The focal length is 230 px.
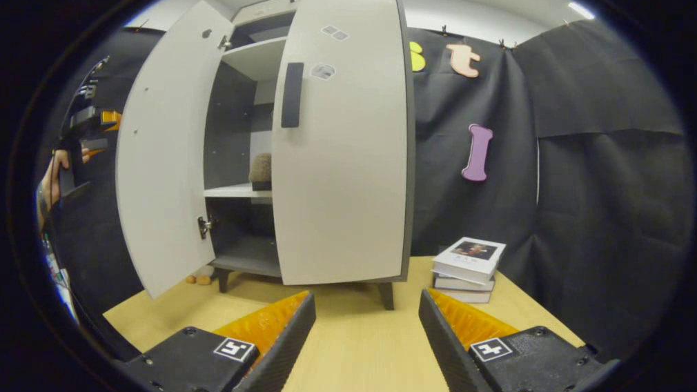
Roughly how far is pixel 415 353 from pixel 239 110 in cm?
106.7

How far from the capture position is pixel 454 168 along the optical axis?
43.12 inches

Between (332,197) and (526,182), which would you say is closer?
(332,197)

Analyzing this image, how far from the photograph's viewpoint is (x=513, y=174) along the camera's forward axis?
1.064m

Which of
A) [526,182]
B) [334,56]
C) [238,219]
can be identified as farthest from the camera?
[526,182]

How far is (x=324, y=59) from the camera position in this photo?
43.2 cm

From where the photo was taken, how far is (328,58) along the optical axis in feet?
1.425

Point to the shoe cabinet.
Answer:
[307, 140]

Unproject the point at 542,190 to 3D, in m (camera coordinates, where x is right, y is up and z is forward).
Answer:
(1.185, 0.059, 0.983)

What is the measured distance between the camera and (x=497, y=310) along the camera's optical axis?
0.540m

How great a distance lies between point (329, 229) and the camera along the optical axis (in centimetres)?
49.2

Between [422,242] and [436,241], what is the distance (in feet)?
0.268

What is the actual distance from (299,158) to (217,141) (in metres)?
0.392

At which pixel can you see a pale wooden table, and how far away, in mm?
(364, 367), 365 mm

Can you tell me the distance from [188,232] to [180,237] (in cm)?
3.7

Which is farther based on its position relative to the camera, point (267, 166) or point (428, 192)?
point (428, 192)

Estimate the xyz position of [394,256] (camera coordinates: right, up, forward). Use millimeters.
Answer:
(115, -172, 532)

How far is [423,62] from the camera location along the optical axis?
1.096 meters

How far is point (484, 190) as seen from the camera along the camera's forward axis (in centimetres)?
110.5
